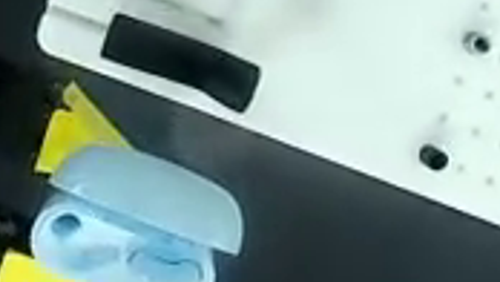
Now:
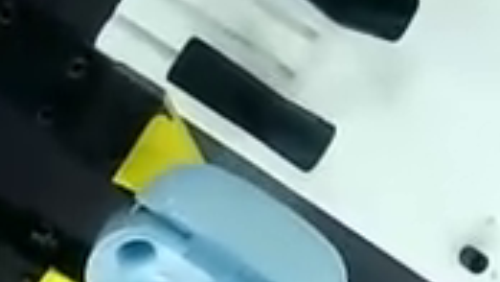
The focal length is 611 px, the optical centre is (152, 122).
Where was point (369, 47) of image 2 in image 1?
out of view
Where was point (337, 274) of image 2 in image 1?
[233, 214]
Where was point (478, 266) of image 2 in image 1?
[439, 162]
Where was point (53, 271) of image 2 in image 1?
[11, 252]
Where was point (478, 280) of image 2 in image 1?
[443, 175]
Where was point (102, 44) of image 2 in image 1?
[41, 38]
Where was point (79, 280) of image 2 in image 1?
[29, 254]
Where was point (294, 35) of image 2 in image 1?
out of view
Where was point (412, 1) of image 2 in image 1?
out of view
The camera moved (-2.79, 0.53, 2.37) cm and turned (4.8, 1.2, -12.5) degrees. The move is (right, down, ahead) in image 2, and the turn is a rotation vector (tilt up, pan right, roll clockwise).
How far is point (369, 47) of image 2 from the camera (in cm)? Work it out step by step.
Same point in image 1: out of view, so can't triangulate
Depth by eye ≈ 24.9 cm
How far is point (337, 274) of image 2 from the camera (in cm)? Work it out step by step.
Same point in image 1: (233, 214)
Lens distortion: too large to triangulate
Depth by eye ≈ 11.7 cm
